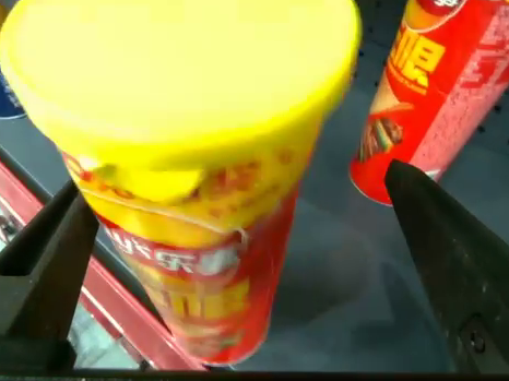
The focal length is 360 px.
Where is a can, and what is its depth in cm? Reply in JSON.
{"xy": [473, 32], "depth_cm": 16.8}
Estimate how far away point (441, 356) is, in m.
0.224
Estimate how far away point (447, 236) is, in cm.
8.9
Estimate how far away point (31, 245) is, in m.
0.087
